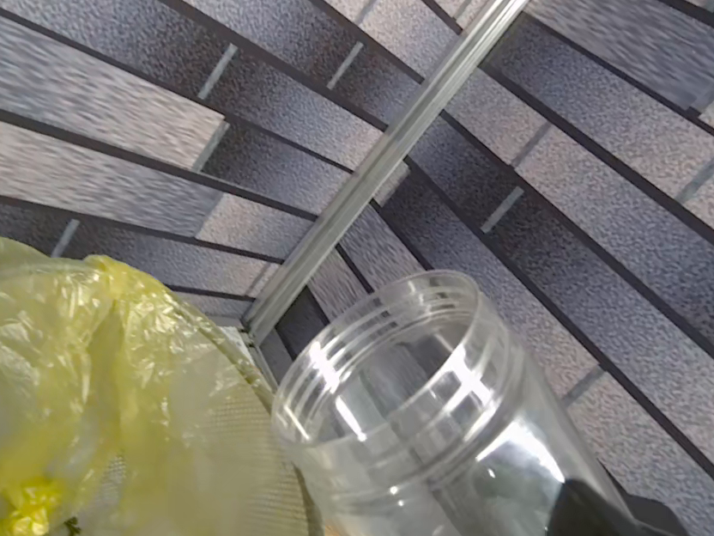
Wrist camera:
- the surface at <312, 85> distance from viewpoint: 74.5 centimetres
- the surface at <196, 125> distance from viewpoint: 67.1 centimetres
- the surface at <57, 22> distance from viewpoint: 48.3 centimetres
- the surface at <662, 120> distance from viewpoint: 72.1 centimetres
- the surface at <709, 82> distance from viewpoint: 69.9 centimetres
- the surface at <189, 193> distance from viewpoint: 74.2 centimetres
